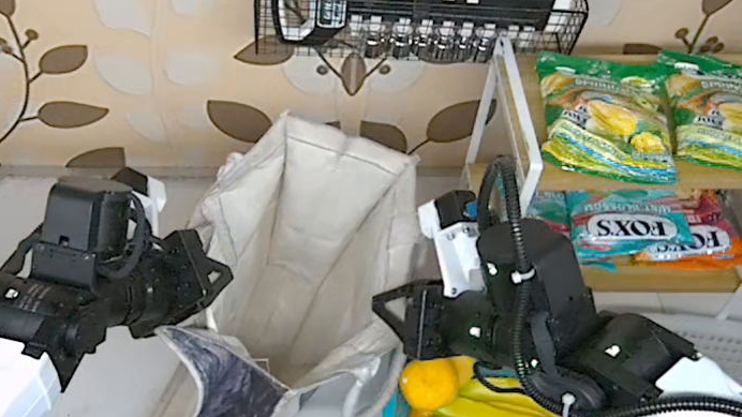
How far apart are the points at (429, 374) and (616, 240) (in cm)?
25.9
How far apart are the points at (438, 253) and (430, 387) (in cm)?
22.5
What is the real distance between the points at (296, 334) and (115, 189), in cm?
45.6
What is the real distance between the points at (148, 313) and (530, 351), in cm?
30.9
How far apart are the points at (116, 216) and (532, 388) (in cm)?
33.8
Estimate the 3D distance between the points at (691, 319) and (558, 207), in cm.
20.6
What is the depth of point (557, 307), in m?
0.582
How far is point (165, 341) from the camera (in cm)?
70.2
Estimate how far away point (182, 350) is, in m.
0.701
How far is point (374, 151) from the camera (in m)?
0.837
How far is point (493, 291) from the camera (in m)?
0.593
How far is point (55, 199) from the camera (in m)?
0.581
